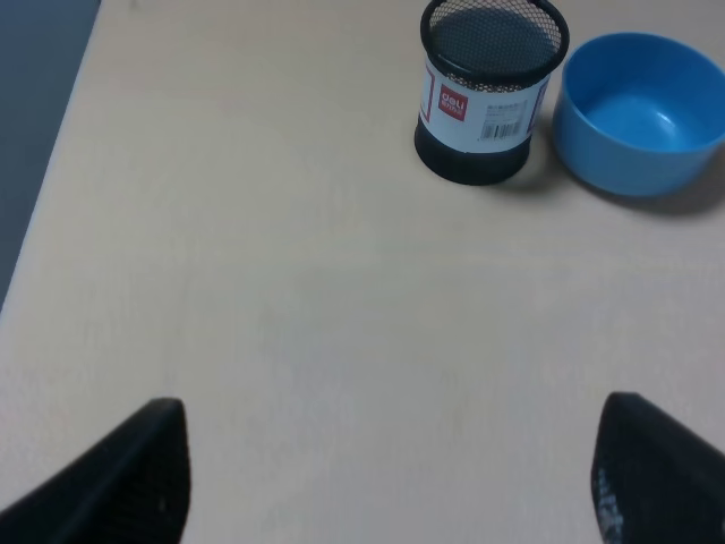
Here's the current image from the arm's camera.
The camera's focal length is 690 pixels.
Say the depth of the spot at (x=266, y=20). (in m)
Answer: 0.553
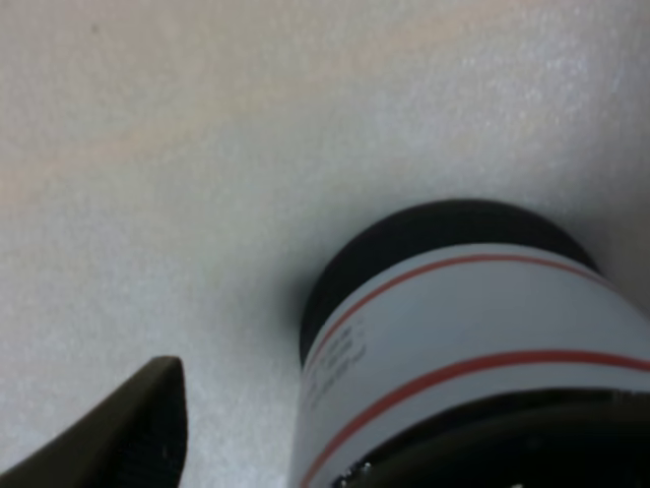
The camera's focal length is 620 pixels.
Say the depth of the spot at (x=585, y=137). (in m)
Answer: 0.149
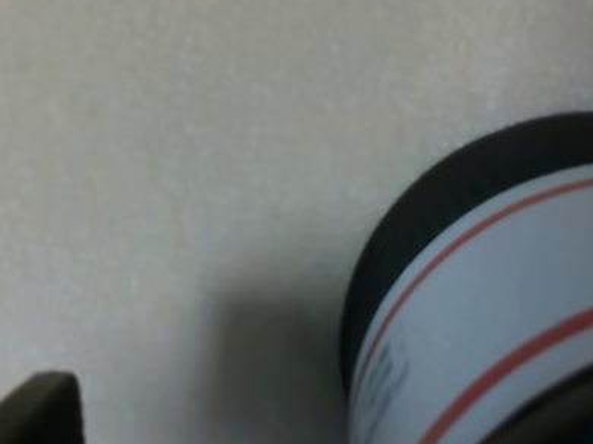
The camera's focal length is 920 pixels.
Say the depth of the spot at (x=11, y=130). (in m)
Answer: 0.163
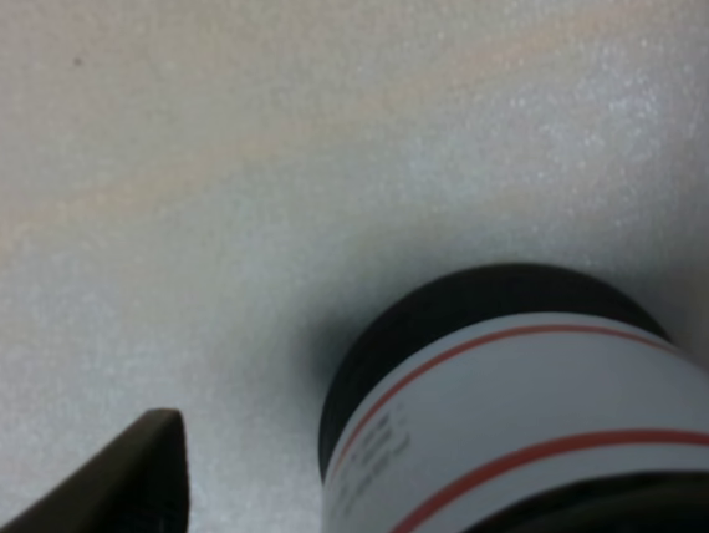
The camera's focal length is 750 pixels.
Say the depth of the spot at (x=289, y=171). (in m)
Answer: 0.156
